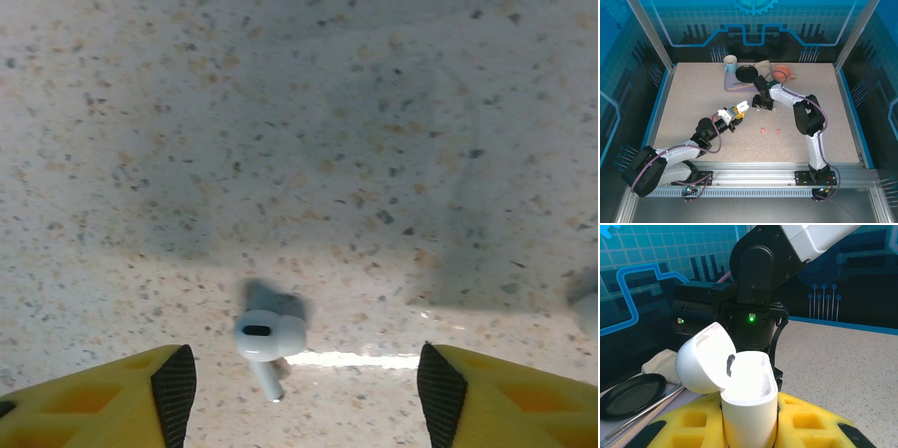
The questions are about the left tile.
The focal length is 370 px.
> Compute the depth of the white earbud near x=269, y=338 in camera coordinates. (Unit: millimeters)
approximately 106 mm
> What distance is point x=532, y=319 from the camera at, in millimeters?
approximately 102 mm
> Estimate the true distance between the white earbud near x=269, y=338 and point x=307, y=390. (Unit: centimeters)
approximately 3.1 cm
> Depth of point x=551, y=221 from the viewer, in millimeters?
approximately 94 mm
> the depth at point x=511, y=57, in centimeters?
approximately 8.6 cm
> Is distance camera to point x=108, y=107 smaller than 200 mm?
yes
